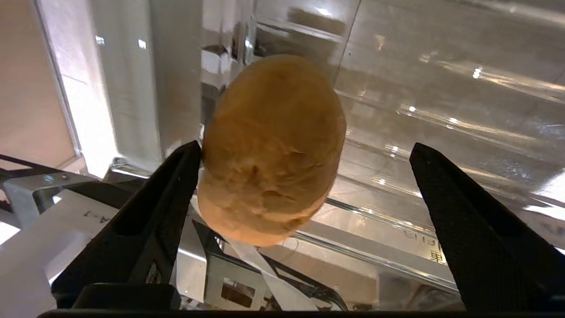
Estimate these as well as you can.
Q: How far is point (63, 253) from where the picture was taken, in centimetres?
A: 42.6 cm.
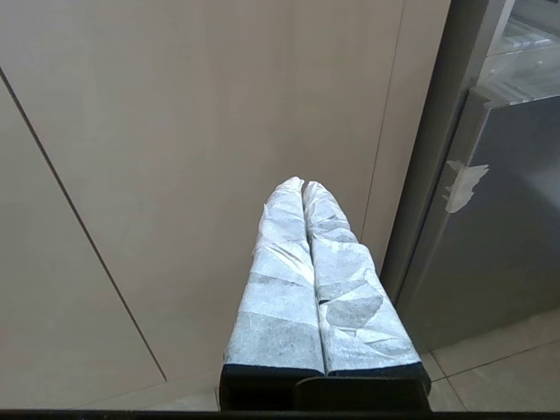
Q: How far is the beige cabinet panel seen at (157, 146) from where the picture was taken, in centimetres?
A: 49.1 cm.
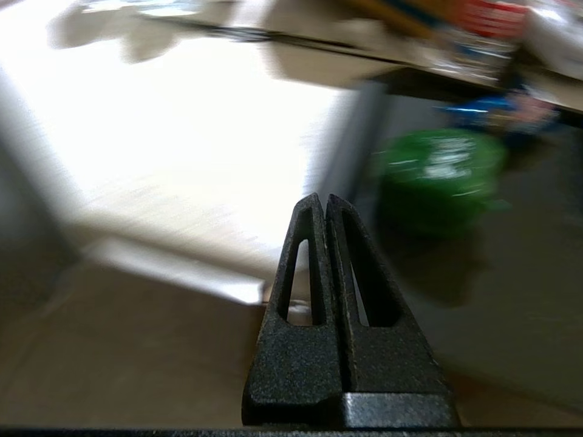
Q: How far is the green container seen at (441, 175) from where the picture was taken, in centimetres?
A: 26.1 cm.
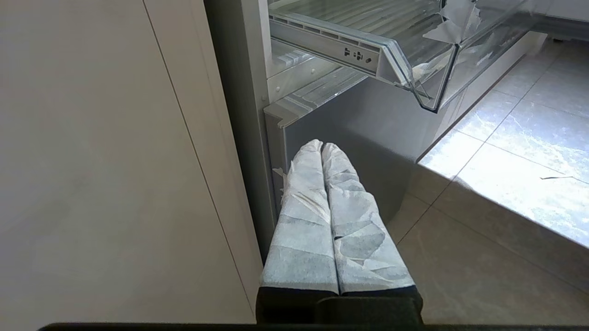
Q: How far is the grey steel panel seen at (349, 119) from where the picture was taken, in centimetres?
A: 57.5 cm.
